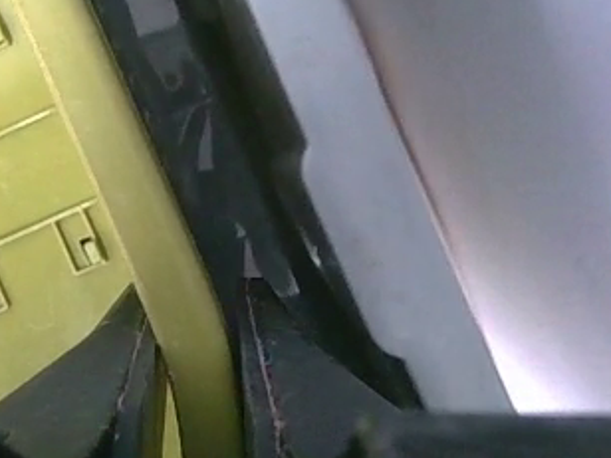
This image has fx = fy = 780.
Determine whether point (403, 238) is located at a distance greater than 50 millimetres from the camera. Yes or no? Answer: yes
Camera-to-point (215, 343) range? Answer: 106 millimetres
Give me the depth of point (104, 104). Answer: 104 millimetres
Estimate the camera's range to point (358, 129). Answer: 119 millimetres
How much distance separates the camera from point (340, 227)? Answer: 120 millimetres
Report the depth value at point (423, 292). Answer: 123 millimetres
